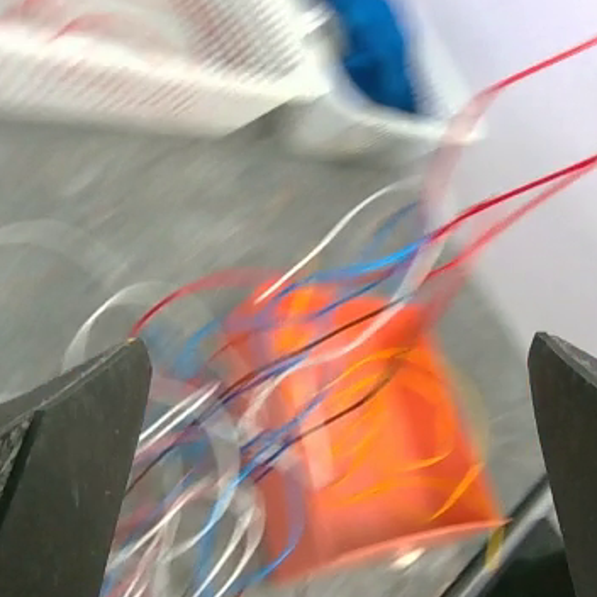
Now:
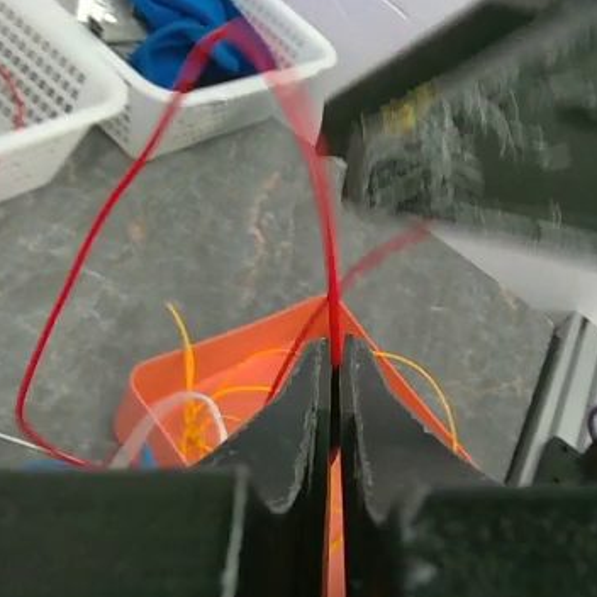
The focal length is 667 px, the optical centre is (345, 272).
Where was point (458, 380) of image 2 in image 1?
[491, 431]
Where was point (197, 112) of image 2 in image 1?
[364, 128]
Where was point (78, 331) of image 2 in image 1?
[218, 246]
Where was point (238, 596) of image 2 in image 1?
on the gripper
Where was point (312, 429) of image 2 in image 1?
on the gripper
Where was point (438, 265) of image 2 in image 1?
[502, 337]
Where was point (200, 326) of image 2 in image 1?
hidden
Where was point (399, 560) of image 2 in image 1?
on the gripper
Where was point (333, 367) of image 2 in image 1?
on the gripper
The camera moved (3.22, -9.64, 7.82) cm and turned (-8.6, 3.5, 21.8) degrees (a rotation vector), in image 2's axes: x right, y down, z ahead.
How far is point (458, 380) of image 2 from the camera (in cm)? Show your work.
Same point in image 1: (491, 431)
Lens distortion: small
With the camera's turn undone = (491, 431) rotated by (8.6, -3.5, -21.8) degrees = (476, 274)
Disparity in y = 274 − 380 = -106 px
Pixels from centre = 274 − 272 = 2 px
Depth = (focal length × move down − pixels from centre × move ahead) / disparity = (667 × (-9.64) − 2 × 7.82) / (-106) = (-6429.88 − 15.64) / (-106) = -6445.52 / (-106) = 60.8 cm
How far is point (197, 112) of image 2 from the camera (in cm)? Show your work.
Same point in image 1: (364, 128)
Lens distortion: small
With the camera's turn undone = (364, 128) rotated by (8.6, -3.5, -21.8) degrees = (247, 32)
Disparity in y = 32 − 112 = -80 px
Pixels from centre = 32 − 272 = -240 px
Depth = (focal length × move down − pixels from centre × move ahead) / disparity = (667 × (-9.64) − (-240) × 7.82) / (-80) = (-6429.88 − (-1876.8)) / (-80) = -4553.08 / (-80) = 56.9 cm
